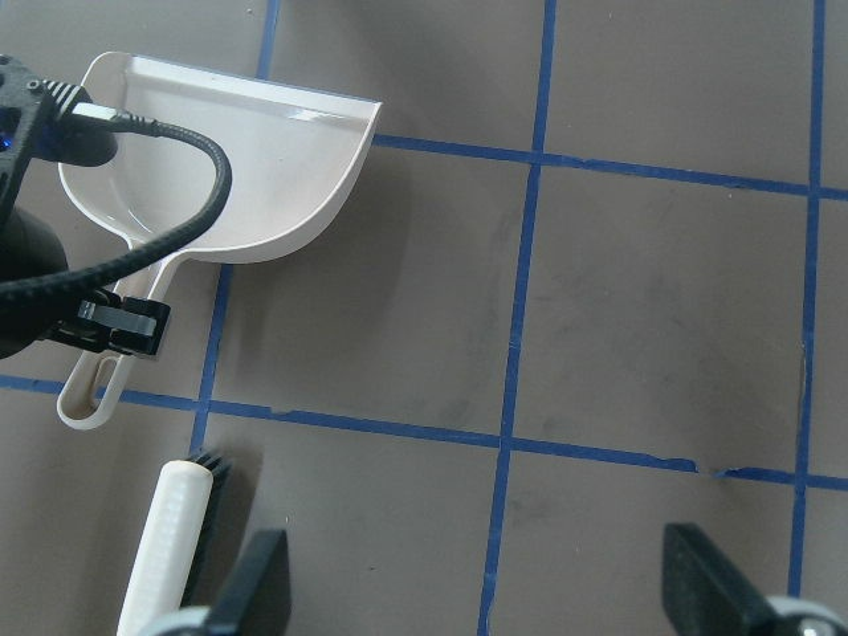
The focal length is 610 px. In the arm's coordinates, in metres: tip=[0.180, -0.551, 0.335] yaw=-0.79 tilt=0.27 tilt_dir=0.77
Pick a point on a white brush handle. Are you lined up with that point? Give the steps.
White brush handle: at (180, 497)
Spot straight below the gripper: (445, 464)
Gap right in the picture ≈ -0.187 m
Gap up in the picture ≈ -0.016 m
Picture right, in the arm's axes = (cos(yaw), sin(yaw)) = (cos(-0.79), sin(-0.79)) = (0.704, -0.710)
Picture up, in the arm's axes = (-sin(yaw), cos(yaw)) = (0.710, 0.704)
Move = gap right × picture right + gap up × picture up = -0.187 × (0.704, -0.710) + (-0.016) × (0.710, 0.704) = (-0.143, 0.122) m
Goal = tip + move = (0.180, -0.551) + (-0.143, 0.122) = (0.037, -0.429) m
Distance to move = √((-0.143)² + 0.122²) = 0.188 m
Lined up (within 0.02 m)? 0.188 ≥ 0.02, so no
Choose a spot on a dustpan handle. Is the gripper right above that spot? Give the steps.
Dustpan handle: at (81, 410)
Spot straight below the gripper: (445, 464)
Gap right in the picture ≈ -0.234 m
Gap up in the picture ≈ 0.045 m
Picture right, in the arm's axes = (cos(yaw), sin(yaw)) = (cos(-0.79), sin(-0.79)) = (0.704, -0.710)
Picture up, in the arm's axes = (-sin(yaw), cos(yaw)) = (0.710, 0.704)
Move = gap right × picture right + gap up × picture up = -0.234 × (0.704, -0.710) + 0.045 × (0.710, 0.704) = (-0.133, 0.198) m
Goal = tip + move = (0.180, -0.551) + (-0.133, 0.198) = (0.047, -0.353) m
Distance to move = √((-0.133)² + 0.198²) = 0.239 m
Lined up (within 0.02 m)? 0.239 ≥ 0.02, so no
